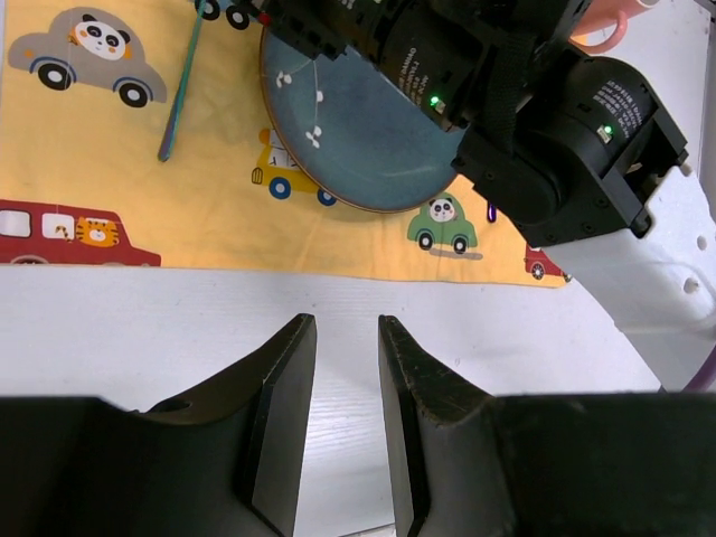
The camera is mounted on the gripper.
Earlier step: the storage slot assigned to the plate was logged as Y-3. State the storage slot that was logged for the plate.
The storage slot logged for the plate was Y-3.
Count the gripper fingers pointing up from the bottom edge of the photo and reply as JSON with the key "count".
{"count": 2}
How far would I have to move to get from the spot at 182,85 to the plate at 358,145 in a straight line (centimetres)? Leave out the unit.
15
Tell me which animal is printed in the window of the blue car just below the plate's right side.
The car just below the plate's right side is green, not blue, and the animal in it is a panda.
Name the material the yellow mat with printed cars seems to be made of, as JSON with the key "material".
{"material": "fabric"}
